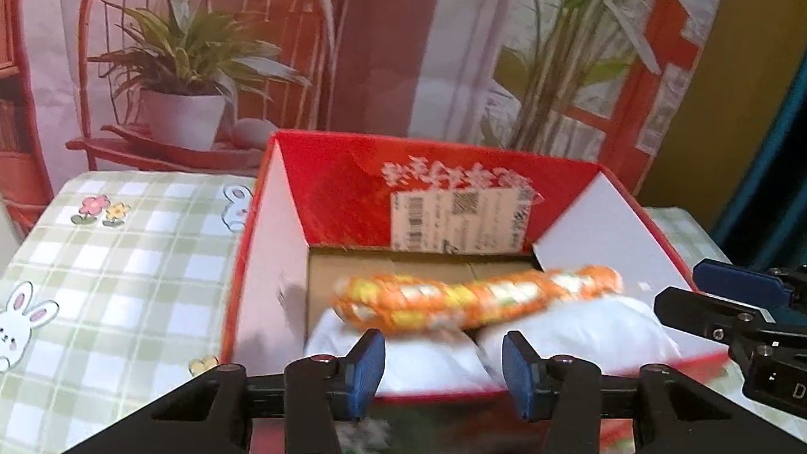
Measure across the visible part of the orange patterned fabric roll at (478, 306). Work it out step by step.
True size: about 2.8 cm
Edge pixels: (477, 280), (479, 326)
Apparent size = sqrt((479 - 477)^2 + (326 - 280)^2) = 46 px
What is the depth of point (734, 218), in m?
0.717
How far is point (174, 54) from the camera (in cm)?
46.1
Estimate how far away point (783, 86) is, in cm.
56.3
